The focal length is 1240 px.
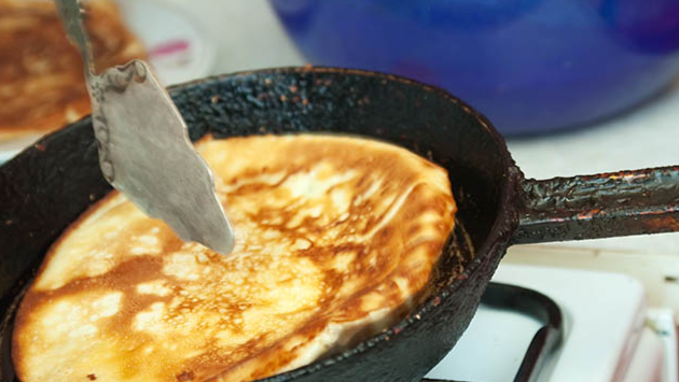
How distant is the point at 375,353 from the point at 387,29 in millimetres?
398

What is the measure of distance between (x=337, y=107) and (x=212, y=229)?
166 mm

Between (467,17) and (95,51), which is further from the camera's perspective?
(95,51)

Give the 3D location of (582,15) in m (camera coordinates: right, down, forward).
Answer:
(0.17, -0.12, 0.87)

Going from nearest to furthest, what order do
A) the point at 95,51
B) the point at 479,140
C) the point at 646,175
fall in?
the point at 646,175 < the point at 479,140 < the point at 95,51

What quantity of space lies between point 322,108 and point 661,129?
0.98 feet

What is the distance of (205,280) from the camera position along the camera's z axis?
2.28 feet

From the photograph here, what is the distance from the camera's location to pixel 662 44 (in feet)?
2.98

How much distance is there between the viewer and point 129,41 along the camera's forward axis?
1094 millimetres

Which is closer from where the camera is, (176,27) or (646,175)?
(646,175)

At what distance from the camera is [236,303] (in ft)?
2.19

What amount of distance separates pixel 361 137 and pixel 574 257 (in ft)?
0.55

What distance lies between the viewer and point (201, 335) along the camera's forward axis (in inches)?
25.4

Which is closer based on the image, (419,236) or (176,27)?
(419,236)

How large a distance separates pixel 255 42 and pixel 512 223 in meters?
0.60

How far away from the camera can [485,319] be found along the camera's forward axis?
770 millimetres

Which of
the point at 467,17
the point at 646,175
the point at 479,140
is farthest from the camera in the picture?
the point at 467,17

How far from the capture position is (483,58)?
89 centimetres

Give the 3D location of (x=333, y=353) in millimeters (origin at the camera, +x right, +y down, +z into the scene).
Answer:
(-3, 76, 588)

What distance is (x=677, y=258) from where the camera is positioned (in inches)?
31.3

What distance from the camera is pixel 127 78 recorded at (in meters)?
0.67

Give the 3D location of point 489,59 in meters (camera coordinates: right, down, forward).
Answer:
(0.11, -0.09, 0.89)

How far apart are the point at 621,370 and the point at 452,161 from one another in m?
0.16
